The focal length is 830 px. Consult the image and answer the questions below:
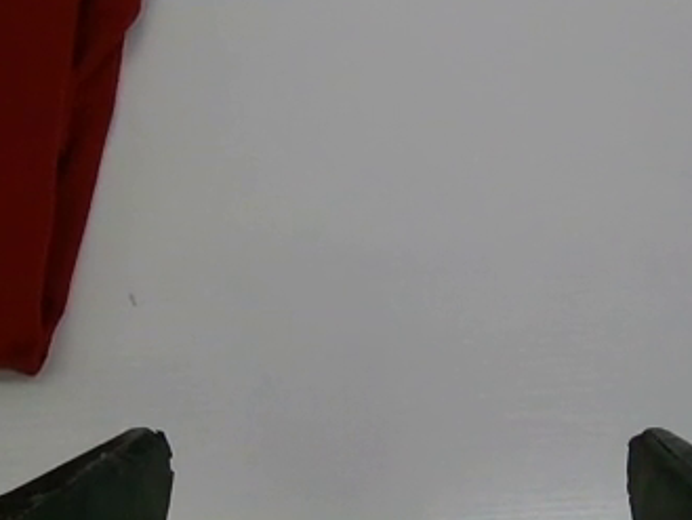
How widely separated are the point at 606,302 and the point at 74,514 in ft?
1.211

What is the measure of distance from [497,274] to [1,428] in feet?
0.810

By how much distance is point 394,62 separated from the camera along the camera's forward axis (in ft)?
1.591

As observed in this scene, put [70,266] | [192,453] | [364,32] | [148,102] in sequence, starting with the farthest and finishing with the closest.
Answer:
[364,32], [148,102], [70,266], [192,453]

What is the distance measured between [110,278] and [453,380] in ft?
0.558

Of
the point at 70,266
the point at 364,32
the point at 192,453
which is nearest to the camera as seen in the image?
the point at 192,453

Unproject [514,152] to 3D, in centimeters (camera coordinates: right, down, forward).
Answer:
(9.6, -6.0, 47.0)

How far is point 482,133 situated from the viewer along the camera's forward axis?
0.473 m

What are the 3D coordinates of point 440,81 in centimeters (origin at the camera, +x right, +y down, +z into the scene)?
(5.5, -10.2, 48.4)

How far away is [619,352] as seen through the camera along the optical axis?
422mm

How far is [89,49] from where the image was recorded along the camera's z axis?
0.432 m

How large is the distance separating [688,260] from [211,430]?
11.04 inches

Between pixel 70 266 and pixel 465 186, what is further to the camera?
pixel 465 186

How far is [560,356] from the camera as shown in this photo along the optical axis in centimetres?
41.7

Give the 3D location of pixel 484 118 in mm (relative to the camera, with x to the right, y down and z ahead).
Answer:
(80, -80, 478)

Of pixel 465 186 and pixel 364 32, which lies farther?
pixel 364 32

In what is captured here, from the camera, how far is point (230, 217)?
1.392ft

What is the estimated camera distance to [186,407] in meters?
0.377

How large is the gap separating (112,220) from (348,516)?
18.2cm

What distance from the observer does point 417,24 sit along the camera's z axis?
500mm

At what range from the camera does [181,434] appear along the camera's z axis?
371 mm

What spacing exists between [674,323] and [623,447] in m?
0.081

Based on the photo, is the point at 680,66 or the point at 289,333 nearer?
the point at 289,333
